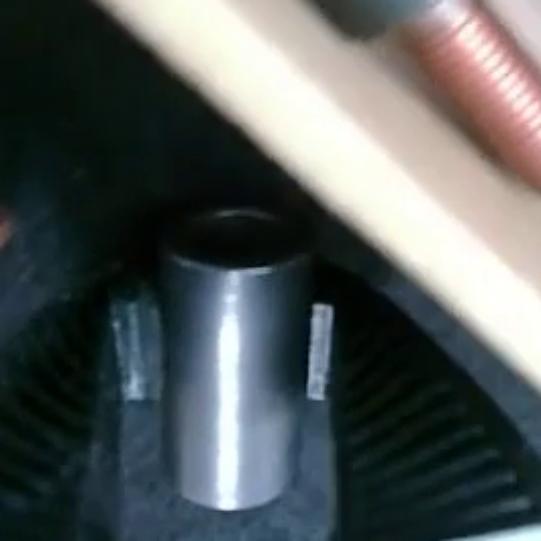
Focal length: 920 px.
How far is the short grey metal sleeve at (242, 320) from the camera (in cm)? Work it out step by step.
Actual size ≈ 3.7 cm
Edges: (238, 208), (250, 508)
Size in the image = √((250 - 238)² + (508 - 208)²) = 300 px
Depth = focal length × actual size / size in the image = 920 × 3.7 / 300 = 11.3 cm
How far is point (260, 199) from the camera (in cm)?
11.8
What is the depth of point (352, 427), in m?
0.095
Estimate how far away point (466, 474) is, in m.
0.087
